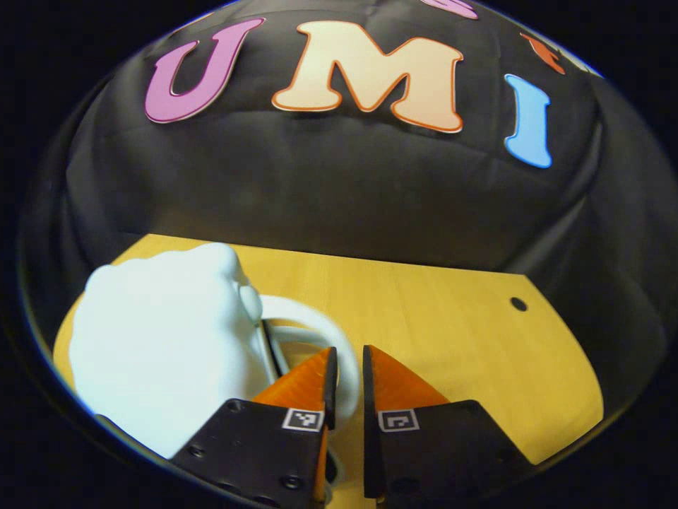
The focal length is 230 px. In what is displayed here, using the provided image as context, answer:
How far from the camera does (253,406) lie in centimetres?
6.6

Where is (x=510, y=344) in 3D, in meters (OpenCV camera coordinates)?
(0.309, 0.187, 0.293)

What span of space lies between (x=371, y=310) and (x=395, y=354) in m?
0.098

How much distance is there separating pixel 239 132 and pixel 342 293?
0.384m

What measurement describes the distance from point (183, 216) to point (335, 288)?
0.402 meters

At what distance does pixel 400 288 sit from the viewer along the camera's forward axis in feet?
1.387

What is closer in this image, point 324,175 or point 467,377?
point 467,377

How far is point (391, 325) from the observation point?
33.5 cm

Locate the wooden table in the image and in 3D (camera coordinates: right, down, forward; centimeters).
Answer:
(467, 339), at (21.3, 16.3, 31.1)

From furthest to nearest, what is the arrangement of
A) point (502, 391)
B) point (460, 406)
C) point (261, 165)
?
1. point (261, 165)
2. point (502, 391)
3. point (460, 406)

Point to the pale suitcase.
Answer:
(164, 347)

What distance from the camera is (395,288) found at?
42.1 centimetres

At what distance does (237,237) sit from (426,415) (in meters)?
0.499

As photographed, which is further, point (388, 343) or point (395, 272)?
point (395, 272)

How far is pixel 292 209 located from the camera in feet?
1.438

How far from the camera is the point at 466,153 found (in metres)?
0.352

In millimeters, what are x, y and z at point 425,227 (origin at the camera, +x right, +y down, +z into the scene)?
(186, -66, 459)

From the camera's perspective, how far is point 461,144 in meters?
0.343

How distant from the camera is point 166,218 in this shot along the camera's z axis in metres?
0.440
